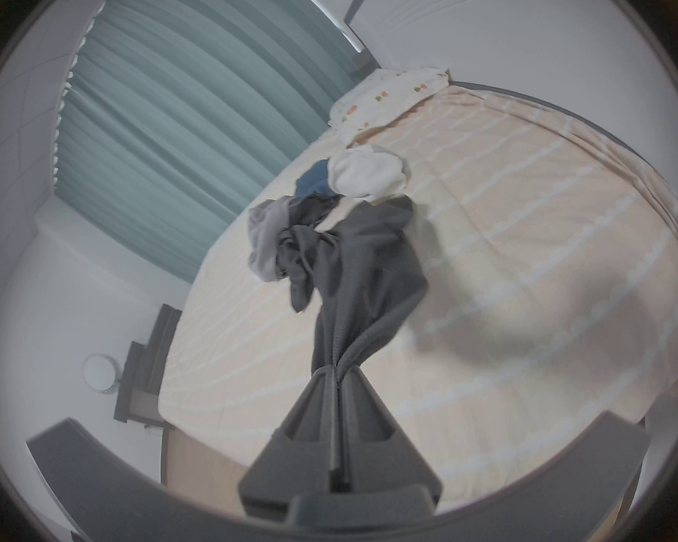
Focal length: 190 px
**Looking at this photo, is the point at (214, 404) farther from the camera than the point at (182, 373)?**
No

**Determine whether the point at (255, 140) is positioned farther from the camera than the point at (300, 174).**
Yes

**Tell me how far into the scene the point at (292, 311) sits, measured from the camera. Use a full sentence.**
From where the picture was taken, the point at (292, 311) is about 0.399 metres away.

